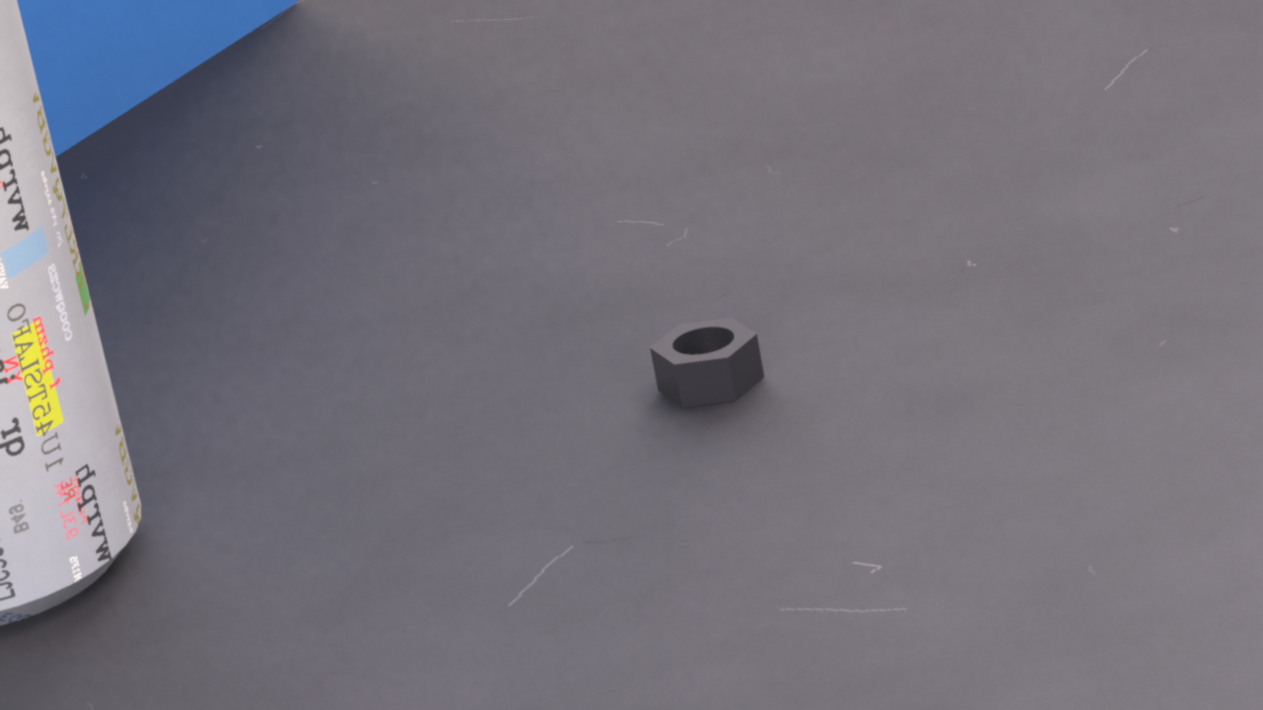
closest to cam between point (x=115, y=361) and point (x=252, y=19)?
point (x=115, y=361)
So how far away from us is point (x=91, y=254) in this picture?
101.2 cm
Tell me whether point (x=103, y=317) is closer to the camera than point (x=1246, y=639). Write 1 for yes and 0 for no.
0
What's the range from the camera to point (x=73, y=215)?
103.7 cm
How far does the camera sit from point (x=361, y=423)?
90.2 cm
